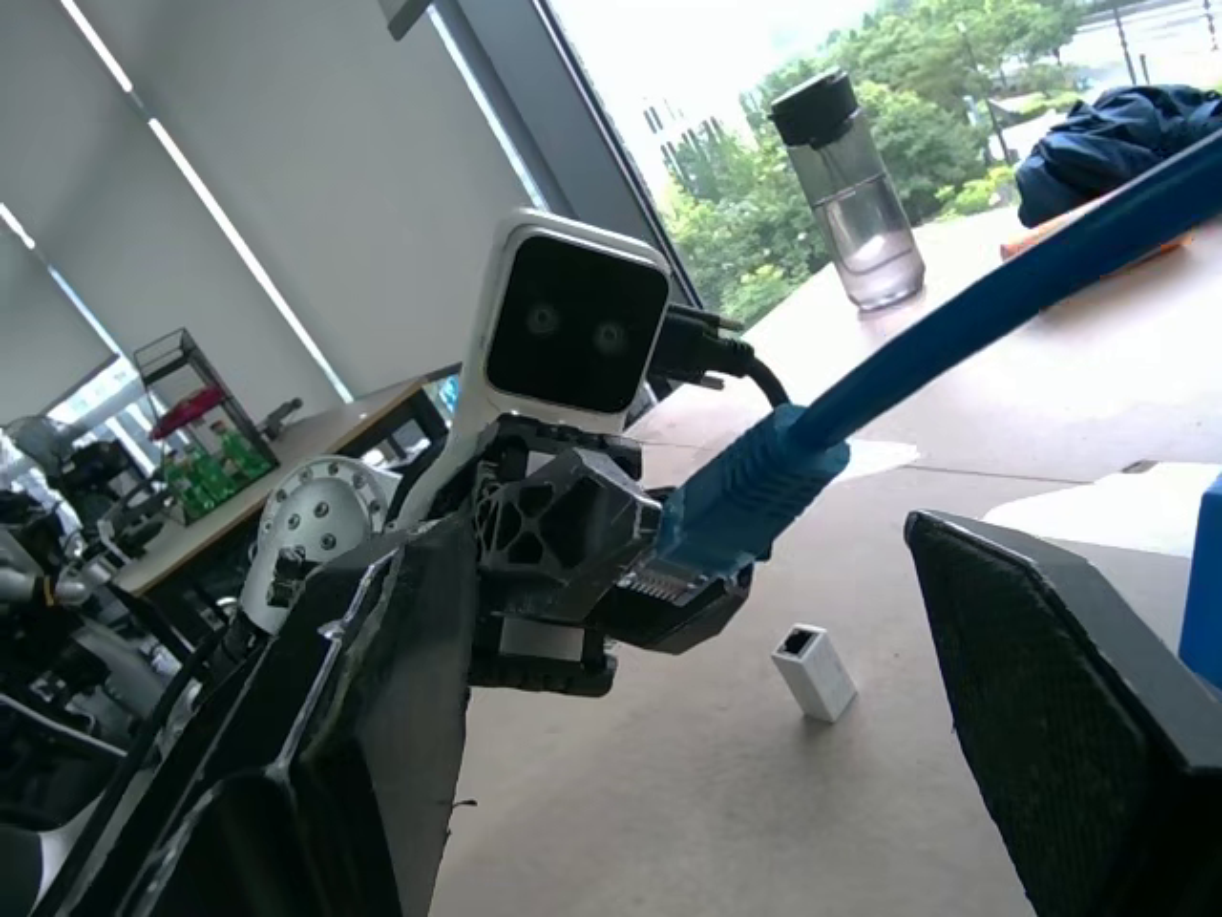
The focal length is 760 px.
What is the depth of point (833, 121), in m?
0.611
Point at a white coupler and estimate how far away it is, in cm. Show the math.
Position in the image: (816, 673)
Opposite edges: (790, 631), (840, 715)
Span in pixels = sqrt((840 - 790)^2 + (715 - 631)^2) = 98 px
True span ≈ 3.7 cm
Distance = focal length * true span / span in pixels = 760 * 3.7 / 98 = 28.7 cm
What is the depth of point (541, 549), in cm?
16.4
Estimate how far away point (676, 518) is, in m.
0.105
